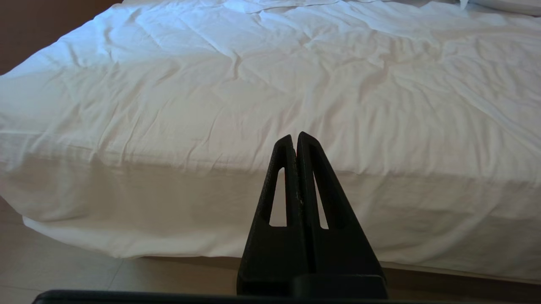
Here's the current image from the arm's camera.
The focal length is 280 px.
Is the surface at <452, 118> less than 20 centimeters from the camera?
no

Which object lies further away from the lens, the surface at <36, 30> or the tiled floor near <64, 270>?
the surface at <36, 30>

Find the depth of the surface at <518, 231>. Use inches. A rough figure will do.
16 inches

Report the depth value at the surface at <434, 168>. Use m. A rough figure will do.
0.38 meters

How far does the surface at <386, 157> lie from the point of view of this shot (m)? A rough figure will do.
0.39 meters

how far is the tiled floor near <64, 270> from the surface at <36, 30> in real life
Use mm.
1314 millimeters

